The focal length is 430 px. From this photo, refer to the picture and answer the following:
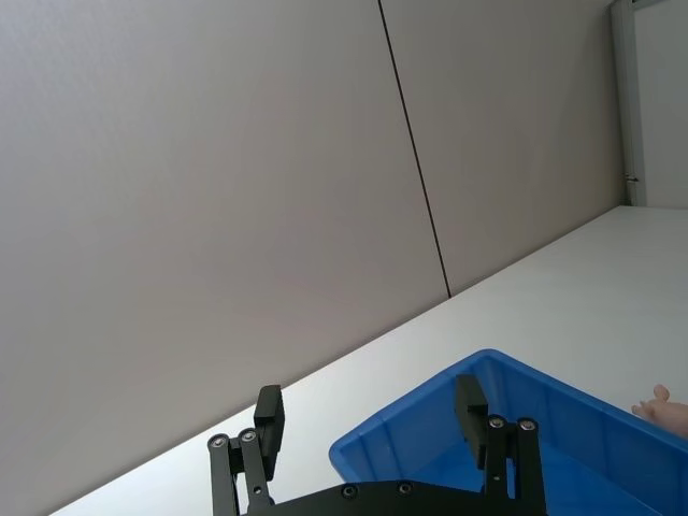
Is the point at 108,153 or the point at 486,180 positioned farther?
the point at 486,180

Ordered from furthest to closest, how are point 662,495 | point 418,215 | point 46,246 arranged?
point 418,215 → point 46,246 → point 662,495

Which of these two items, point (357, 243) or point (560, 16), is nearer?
point (357, 243)

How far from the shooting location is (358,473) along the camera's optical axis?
1.059 ft

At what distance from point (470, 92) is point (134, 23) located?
0.435 m

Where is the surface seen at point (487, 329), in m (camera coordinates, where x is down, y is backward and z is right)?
(0.100, -0.541, 0.182)

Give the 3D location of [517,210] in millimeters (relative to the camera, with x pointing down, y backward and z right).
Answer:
(-67, -686, 279)

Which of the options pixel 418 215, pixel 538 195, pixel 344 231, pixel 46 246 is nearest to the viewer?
pixel 46 246

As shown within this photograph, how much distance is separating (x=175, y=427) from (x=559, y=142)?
27.78 inches

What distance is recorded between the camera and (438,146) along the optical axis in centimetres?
60.0

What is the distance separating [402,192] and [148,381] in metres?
0.390

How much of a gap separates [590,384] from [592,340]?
0.077 metres

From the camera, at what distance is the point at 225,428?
49.5cm

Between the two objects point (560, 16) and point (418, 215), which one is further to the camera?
point (560, 16)

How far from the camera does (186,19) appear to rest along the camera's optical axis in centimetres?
44.0

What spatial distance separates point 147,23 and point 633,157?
76.3 centimetres

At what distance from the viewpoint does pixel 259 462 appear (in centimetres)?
14.9

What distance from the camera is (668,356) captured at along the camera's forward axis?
1.365ft

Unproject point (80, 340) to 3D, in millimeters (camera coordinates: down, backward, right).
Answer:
(90, -427, -270)

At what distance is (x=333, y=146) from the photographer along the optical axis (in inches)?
20.90

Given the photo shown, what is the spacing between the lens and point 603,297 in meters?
0.539

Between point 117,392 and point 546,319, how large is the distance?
505 mm

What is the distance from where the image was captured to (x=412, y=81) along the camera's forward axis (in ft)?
1.859
